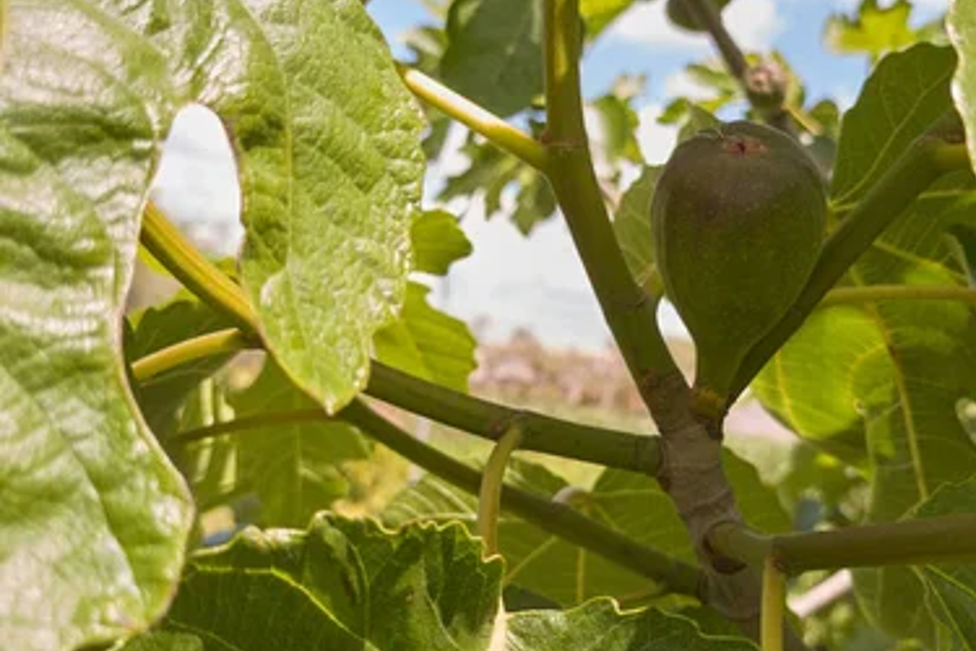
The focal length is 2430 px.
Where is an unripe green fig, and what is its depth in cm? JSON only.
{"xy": [735, 240], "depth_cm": 48.9}
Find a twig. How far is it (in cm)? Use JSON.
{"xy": [383, 376], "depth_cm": 49.3}
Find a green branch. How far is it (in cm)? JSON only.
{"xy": [568, 79], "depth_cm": 49.7}
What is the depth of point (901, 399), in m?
0.647
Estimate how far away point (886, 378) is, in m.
0.654
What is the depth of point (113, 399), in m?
0.361
